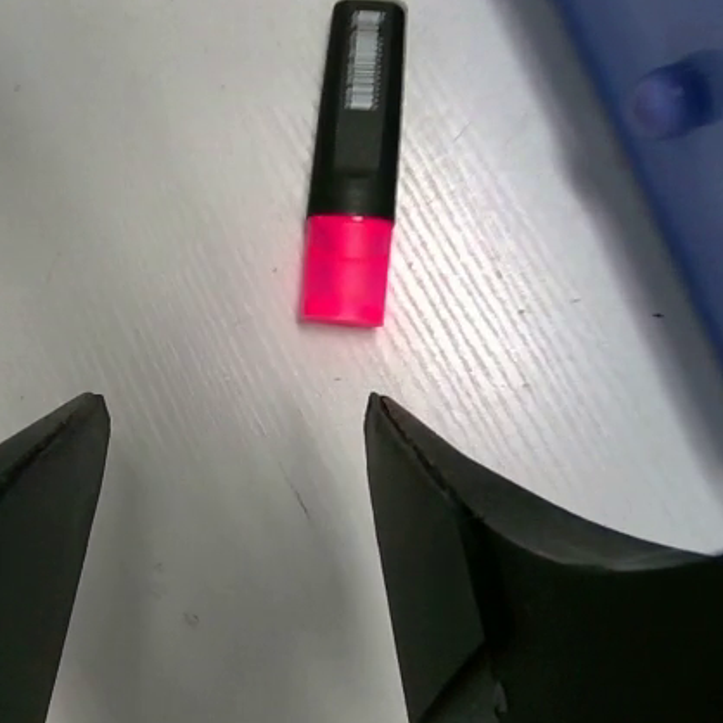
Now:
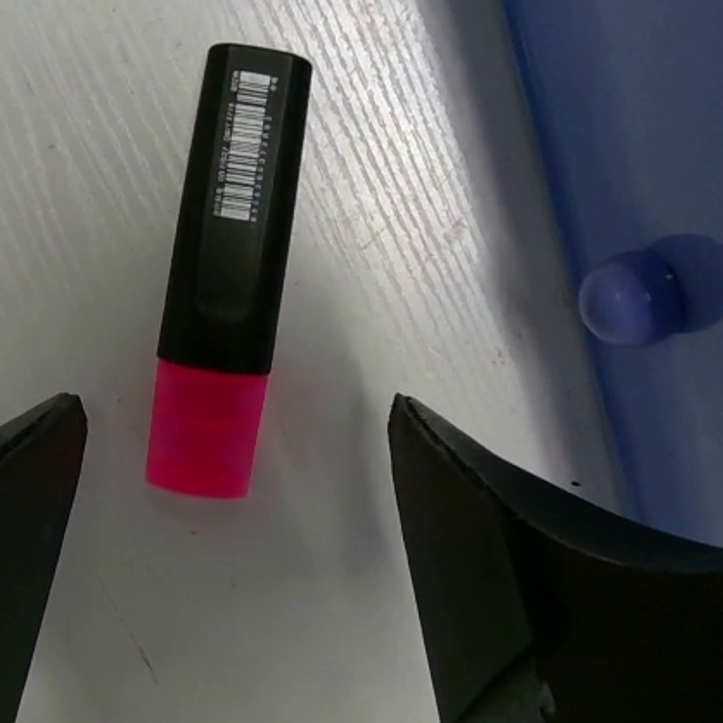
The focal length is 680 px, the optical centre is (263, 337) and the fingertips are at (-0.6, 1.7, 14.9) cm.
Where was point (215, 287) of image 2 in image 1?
[349, 156]
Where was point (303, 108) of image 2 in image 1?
[403, 36]
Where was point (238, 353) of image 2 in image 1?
[369, 204]
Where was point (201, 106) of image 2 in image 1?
[331, 43]
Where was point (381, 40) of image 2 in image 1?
out of view
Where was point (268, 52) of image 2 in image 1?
[375, 3]
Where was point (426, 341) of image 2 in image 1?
[514, 203]
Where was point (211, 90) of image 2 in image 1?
[338, 29]
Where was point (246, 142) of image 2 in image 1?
[366, 55]
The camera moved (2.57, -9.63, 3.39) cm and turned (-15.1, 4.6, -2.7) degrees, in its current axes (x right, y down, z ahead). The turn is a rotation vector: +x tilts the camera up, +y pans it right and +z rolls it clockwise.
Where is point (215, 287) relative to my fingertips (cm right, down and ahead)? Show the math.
Same point in image 1: (349, 156)
Lens distortion: small
Corrected for the turn = (349, 156) rotated by (15.1, -4.6, 2.7) degrees = (314, -50)
Disparity in y = -50 - 287 = -337 px
Pixels from centre = -50 - 337 = -387 px
Depth = (focal length × move down - pixels from centre × move ahead) / disparity = (680 × (-9.63) - (-387) × 3.39) / (-337) = (-6548.4 - (-1311.93)) / (-337) = -5236.47 / (-337) = 15.5 cm
Right of the camera = (x - centre x) × depth / focal length = (215 - 263) × 15.5 / 680 = -1.1 cm
Down from the camera = (y - centre y) × depth / focal length = (287 - 337) × 15.5 / 680 = -1.1 cm
From the fingertips = (right, down, depth) - fingertips = (-1.1, -1.1, 15.5) - (-0.6, 1.7, 14.9) = (-0.5, -2.8, 0.6) cm
Between the fingers? no
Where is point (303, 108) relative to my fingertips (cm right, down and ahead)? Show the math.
Same point in image 1: (403, 36)
Lens distortion: small
Corrected for the turn = (403, 36) rotated by (15.1, -4.6, 2.7) degrees = (386, -198)
Disparity in y = -198 - 108 = -306 px
Pixels from centre = -198 - 337 = -535 px
Depth = (focal length × move down - pixels from centre × move ahead) / disparity = (680 × (-9.63) - (-535) × 3.39) / (-306) = (-6548.4 - (-1813.65)) / (-306) = -4734.75 / (-306) = 15.5 cm
Right of the camera = (x - centre x) × depth / focal length = (303 - 263) × 15.5 / 680 = 0.9 cm
Down from the camera = (y - centre y) × depth / focal length = (108 - 337) × 15.5 / 680 = -5.2 cm
From the fingertips = (right, down, depth) - fingertips = (0.9, -5.2, 15.5) - (-0.6, 1.7, 14.9) = (1.5, -6.9, 0.6) cm
Between the fingers? no
